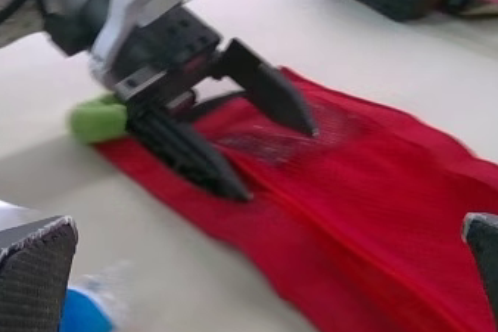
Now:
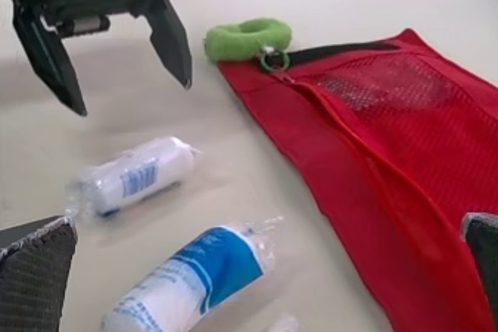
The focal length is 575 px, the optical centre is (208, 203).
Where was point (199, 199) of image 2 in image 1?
hidden
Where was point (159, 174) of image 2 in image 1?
out of view
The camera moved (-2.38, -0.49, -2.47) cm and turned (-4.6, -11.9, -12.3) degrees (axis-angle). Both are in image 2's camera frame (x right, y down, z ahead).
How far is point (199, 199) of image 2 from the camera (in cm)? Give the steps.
Match in image 1: hidden, so can't triangulate
Depth ~ 34.8 cm
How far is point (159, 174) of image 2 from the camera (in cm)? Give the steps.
Match in image 1: out of view, so can't triangulate
Depth ~ 34.2 cm
